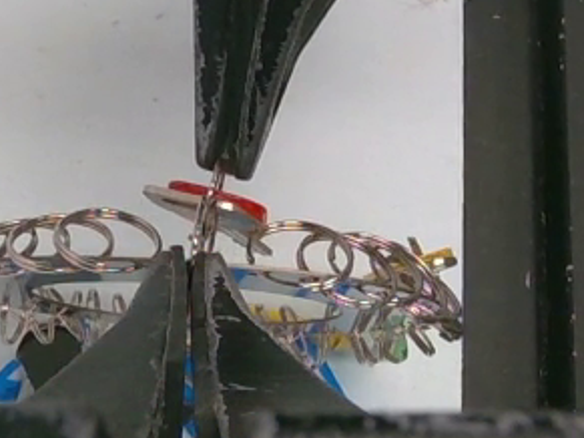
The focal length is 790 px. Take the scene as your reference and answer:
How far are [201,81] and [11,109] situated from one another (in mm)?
221

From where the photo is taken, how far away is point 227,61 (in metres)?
0.14

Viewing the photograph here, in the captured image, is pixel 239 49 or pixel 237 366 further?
pixel 239 49

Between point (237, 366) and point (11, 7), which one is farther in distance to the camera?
point (11, 7)

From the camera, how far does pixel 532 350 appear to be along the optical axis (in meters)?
0.33

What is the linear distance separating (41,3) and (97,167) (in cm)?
8.4

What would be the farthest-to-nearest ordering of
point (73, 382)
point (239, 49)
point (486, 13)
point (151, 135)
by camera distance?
point (486, 13)
point (151, 135)
point (239, 49)
point (73, 382)

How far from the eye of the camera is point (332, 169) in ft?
1.11

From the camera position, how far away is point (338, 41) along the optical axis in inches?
13.81

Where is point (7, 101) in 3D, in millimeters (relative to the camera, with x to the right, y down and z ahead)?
(-127, -52, 335)

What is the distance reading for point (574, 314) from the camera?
1.084ft

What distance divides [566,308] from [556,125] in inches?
3.07

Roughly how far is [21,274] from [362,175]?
192 millimetres

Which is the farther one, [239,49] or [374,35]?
[374,35]

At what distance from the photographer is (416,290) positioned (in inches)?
7.43

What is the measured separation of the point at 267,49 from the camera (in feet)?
0.44

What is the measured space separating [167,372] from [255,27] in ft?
0.22

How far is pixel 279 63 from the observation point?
13.7 centimetres

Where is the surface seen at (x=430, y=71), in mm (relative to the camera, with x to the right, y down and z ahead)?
(60, -65, 351)

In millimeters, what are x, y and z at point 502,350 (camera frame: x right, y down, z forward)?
(84, 52, 331)

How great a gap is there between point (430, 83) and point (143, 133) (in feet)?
0.42

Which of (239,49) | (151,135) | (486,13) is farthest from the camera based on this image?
(486,13)

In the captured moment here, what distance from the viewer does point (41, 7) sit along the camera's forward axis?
34.4 centimetres
